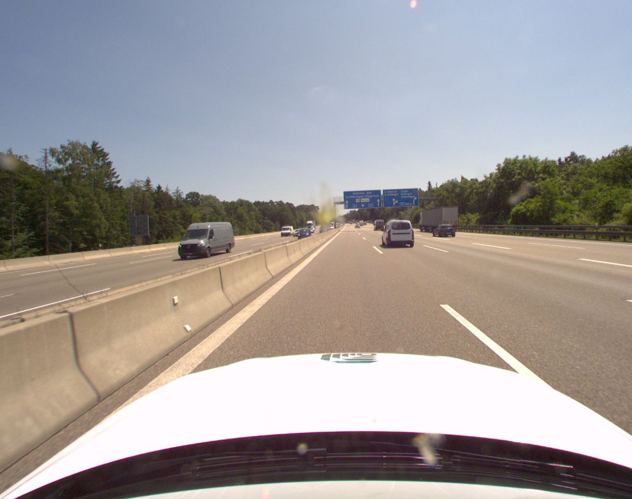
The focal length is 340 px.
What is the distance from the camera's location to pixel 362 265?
12881 millimetres

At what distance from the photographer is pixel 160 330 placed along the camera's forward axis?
14.8ft

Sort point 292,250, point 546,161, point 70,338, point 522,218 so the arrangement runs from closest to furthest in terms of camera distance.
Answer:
point 70,338, point 292,250, point 522,218, point 546,161

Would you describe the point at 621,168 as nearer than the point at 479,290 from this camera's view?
No

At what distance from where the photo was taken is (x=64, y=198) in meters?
60.1

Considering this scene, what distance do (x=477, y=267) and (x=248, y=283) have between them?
303 inches

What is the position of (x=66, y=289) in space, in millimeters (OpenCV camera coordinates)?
(-9060, 1386, 13623)

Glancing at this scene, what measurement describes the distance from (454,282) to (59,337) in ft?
26.0

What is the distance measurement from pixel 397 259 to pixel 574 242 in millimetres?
15490

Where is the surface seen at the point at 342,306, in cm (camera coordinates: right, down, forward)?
(53, 103, 642)

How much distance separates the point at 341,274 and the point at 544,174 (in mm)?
57133

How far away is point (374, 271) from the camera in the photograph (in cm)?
1105

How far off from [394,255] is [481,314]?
10934 millimetres

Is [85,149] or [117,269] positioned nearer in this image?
[117,269]

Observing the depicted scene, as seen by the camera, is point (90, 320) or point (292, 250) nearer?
point (90, 320)

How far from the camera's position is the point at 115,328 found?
3.83m

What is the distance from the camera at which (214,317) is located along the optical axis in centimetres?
592

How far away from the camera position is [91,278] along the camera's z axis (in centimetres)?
1704

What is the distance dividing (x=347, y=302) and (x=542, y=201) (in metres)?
42.4

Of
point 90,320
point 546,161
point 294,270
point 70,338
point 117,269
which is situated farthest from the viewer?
point 546,161

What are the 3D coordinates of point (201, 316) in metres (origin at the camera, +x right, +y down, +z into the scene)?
(-1.72, 1.00, 5.53)

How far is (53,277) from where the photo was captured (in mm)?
18937

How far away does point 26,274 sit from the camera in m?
22.2
